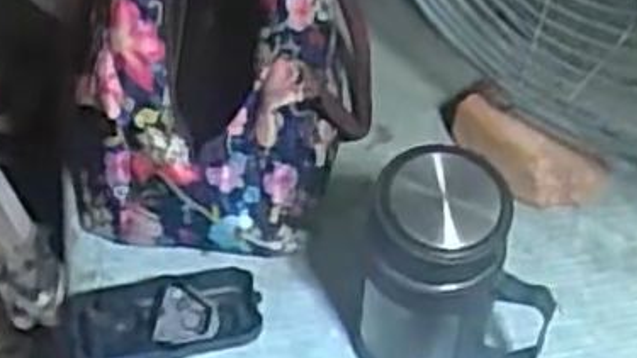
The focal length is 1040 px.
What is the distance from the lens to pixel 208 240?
67.2 cm

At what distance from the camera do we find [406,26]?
0.876m

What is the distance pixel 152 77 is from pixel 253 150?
0.079 m

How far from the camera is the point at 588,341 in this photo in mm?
660

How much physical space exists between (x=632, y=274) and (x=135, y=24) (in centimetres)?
36.8

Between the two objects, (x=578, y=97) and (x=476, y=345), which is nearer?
(x=476, y=345)

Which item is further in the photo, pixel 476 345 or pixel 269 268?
pixel 269 268

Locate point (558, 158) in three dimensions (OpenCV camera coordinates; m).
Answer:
(0.165, -0.014, 0.708)

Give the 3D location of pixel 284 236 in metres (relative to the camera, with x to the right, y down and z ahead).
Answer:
(-0.022, 0.038, 0.684)

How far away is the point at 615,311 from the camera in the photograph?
0.679m

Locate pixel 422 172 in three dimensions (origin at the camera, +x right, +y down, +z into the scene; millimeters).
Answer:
(55, -4, 548)

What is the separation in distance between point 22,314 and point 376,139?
0.903ft

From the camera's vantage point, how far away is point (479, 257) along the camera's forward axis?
1.764 feet

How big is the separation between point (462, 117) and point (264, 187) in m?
0.169

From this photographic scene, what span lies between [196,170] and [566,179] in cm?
25.7

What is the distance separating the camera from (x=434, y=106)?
31.18 inches

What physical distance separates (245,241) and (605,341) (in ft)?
0.789

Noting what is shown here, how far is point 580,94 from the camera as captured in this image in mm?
683

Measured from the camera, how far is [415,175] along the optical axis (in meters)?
0.545

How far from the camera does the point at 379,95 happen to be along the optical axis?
789 mm

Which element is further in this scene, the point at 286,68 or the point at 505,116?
the point at 505,116
